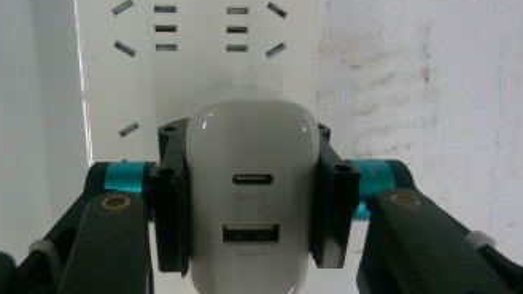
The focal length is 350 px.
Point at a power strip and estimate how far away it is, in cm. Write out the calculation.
Location: (183, 35)
Endpoints: (81, 68), (313, 68)
Apparent size = 313 - 81 = 232 px
True size ~ 8.4 cm
Depth = focal length * true size / apparent size = 350 * 8.4 / 232 = 12.7 cm
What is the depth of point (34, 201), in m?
0.159
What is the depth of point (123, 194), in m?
0.076
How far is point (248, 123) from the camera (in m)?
0.085
